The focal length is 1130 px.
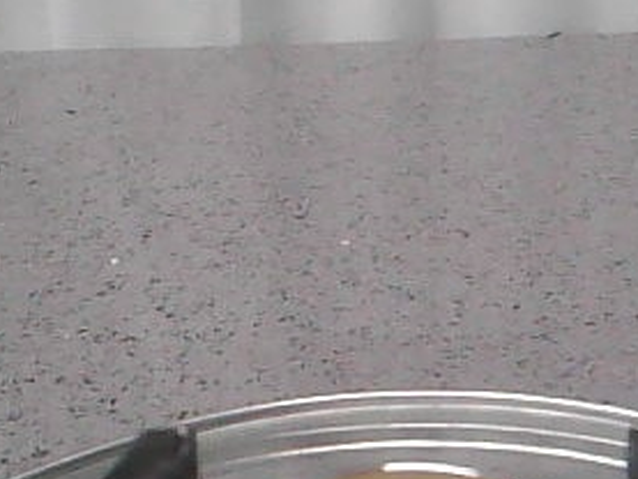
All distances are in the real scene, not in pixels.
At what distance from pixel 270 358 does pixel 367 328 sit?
0.03 metres

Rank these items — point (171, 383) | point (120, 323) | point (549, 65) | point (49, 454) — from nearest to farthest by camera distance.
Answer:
point (49, 454) → point (171, 383) → point (120, 323) → point (549, 65)

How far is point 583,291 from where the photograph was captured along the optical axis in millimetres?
346

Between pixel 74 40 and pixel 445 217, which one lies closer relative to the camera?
pixel 445 217

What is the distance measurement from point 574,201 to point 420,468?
314mm

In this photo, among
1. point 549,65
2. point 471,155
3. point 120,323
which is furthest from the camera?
point 549,65

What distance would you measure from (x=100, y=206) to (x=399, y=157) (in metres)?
0.12

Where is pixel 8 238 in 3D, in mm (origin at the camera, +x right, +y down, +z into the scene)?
(-104, 0, 393)

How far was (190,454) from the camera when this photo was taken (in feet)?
0.33

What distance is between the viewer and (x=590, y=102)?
1.597ft

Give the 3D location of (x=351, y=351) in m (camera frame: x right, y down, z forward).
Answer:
(0.009, 0.032, 0.323)

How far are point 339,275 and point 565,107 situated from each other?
17.0 centimetres

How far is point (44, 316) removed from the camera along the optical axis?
347 millimetres

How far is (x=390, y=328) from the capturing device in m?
0.33

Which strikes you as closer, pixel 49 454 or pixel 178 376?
pixel 49 454

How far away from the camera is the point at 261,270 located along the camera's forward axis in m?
0.37

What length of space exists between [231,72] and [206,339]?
8.90 inches

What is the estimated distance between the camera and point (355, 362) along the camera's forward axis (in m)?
0.32

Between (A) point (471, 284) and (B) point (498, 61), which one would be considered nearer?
(A) point (471, 284)

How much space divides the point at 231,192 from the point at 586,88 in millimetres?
180

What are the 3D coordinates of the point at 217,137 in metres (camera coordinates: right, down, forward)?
(-0.041, -0.042, 0.466)

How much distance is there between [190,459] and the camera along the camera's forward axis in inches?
3.93

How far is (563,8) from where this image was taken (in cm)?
56.0
